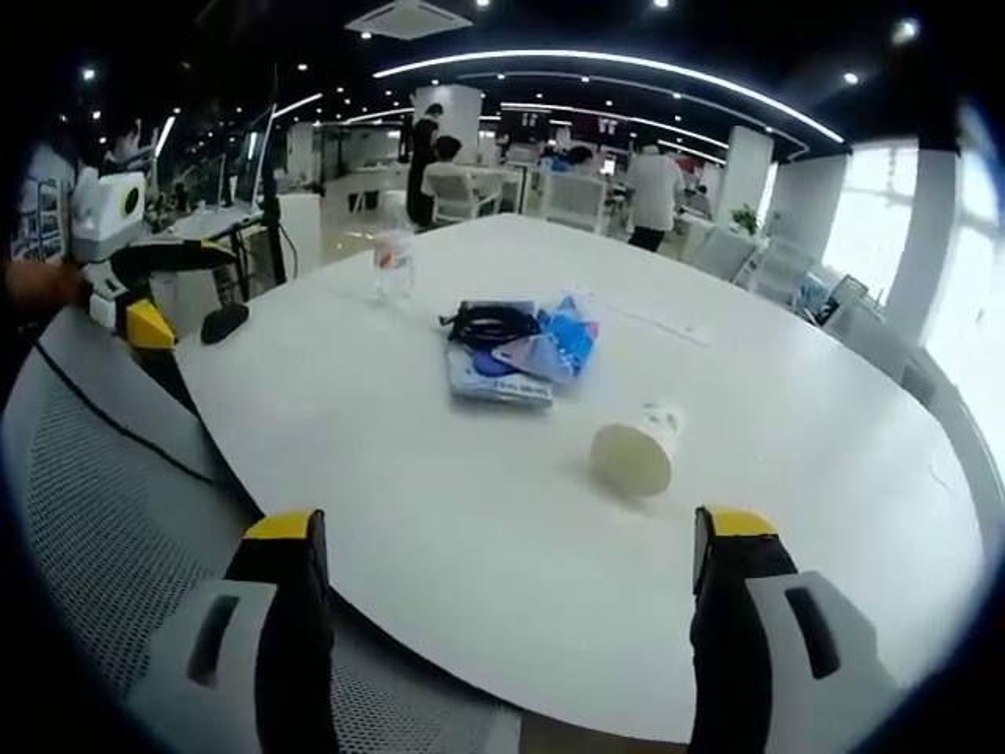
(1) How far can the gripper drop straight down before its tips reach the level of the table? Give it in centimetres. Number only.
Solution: 11.6
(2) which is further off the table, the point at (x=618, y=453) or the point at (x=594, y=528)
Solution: point at (x=618, y=453)
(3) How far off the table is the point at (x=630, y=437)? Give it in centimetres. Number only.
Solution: 5.2
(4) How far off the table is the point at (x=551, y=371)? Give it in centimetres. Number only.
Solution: 2.3
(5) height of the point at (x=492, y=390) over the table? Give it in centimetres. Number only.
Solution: 1.8
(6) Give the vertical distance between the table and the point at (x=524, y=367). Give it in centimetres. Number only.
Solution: 1.6
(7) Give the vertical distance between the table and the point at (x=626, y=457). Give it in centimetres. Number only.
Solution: 3.3
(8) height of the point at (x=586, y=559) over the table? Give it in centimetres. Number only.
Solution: 0.0
